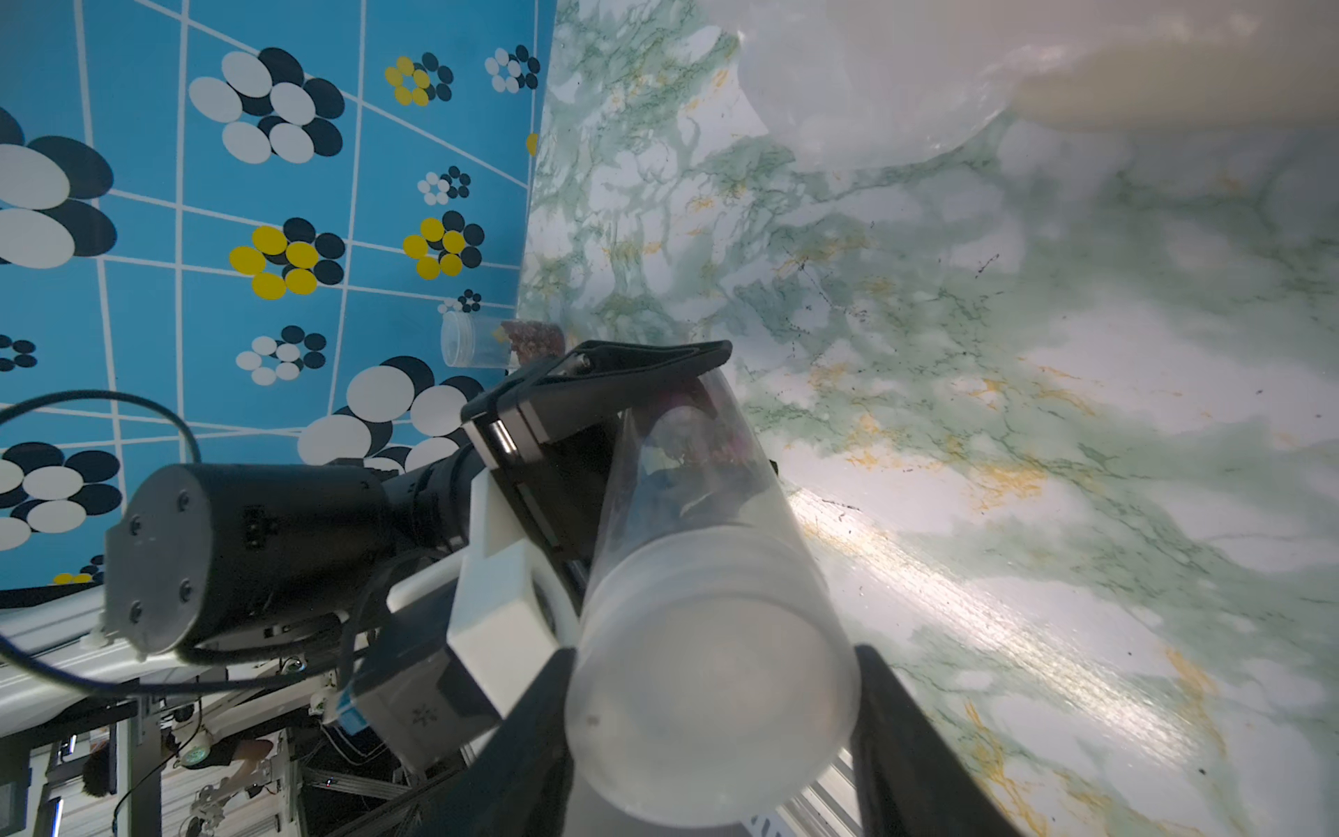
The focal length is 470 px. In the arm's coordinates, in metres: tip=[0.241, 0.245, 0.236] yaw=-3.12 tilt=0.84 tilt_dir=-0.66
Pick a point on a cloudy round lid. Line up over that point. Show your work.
Cloudy round lid: at (696, 724)
Spot straight below the gripper: (698, 675)
Error right in the image: about 0.008 m
Error up in the image: about -0.001 m
Image right, in the arm's axes = (cos(yaw), sin(yaw)) = (cos(-3.12), sin(-3.12)) = (-1.000, -0.022)
Image up, in the arm's axes = (-sin(yaw), cos(yaw)) = (0.022, -1.000)
Move = error right * image right + error up * image up = 0.008 * (-1.000, -0.022) + (-0.001) * (0.022, -1.000) = (-0.008, 0.001) m
Target = tip + move = (0.241, 0.245) + (-0.008, 0.001) = (0.233, 0.246) m
Distance to move = sqrt((-0.008)^2 + 0.001^2) = 0.008 m
Already lined up (within 0.02 m)? 0.008 < 0.02, so yes
